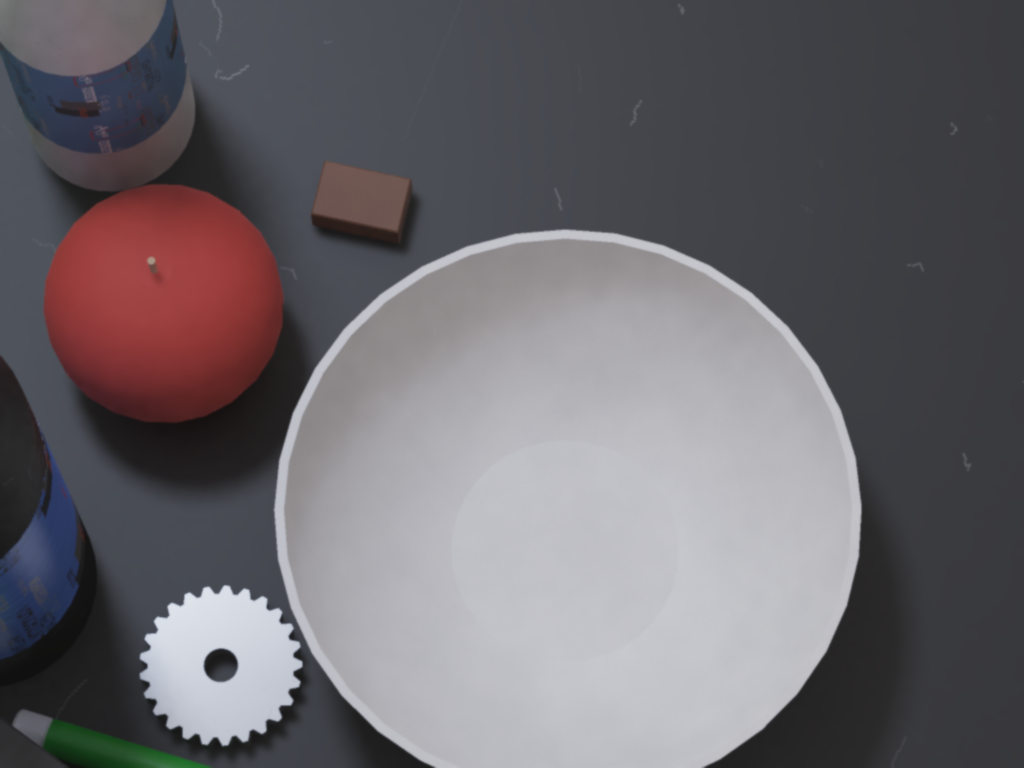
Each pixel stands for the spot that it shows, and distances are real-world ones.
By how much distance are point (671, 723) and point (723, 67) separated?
0.245 meters

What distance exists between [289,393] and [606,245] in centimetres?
13.0

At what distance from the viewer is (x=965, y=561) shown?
1.281m

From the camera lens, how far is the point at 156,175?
1317 millimetres

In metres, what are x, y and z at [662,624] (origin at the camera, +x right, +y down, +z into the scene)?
(0.052, 0.082, 1.270)

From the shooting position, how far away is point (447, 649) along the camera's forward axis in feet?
4.150

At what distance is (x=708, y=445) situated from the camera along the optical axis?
128.0cm

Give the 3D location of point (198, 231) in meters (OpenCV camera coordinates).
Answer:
(-0.105, -0.051, 1.239)

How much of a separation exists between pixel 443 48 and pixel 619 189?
0.271ft

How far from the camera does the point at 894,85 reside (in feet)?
4.362

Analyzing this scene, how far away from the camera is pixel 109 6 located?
1.175 meters

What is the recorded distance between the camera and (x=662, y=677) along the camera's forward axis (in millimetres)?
1261

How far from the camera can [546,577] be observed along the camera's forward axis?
1275mm

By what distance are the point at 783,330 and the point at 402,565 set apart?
0.155m
